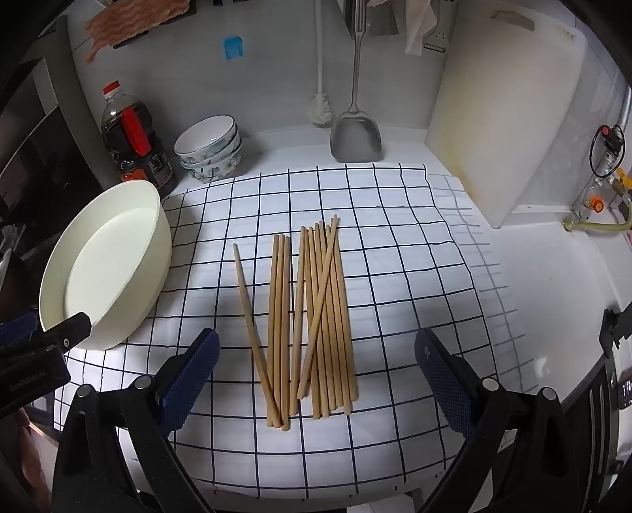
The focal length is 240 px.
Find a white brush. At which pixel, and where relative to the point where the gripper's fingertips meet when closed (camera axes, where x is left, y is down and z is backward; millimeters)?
(320,107), offset (-4, -338, -251)

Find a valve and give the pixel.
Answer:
(596, 205)

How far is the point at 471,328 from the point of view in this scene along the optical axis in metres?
0.249

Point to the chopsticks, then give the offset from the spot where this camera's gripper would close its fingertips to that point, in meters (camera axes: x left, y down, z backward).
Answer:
(312,316), offset (0.007, 0.015, -0.135)

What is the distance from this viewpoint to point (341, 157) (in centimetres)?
39.4

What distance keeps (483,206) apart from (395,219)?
0.592 feet

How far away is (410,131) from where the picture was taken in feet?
1.486

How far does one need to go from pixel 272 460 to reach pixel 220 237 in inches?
11.53

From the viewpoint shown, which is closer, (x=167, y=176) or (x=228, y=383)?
(x=228, y=383)

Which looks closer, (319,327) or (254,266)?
(319,327)

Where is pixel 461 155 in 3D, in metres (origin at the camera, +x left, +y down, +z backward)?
(-0.273, -0.214, -0.364)

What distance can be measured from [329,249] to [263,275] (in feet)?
0.289

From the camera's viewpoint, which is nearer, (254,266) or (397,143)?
(254,266)

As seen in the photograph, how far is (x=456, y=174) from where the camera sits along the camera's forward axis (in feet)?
1.293

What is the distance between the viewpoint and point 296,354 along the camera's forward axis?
242 millimetres

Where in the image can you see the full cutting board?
[501,118]

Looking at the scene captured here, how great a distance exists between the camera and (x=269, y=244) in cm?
32.2

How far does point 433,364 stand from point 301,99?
1.539 ft

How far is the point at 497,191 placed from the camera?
11.99 inches

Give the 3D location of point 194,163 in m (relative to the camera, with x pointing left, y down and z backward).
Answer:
(0.199, -0.171, -0.332)

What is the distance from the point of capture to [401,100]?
0.390 metres
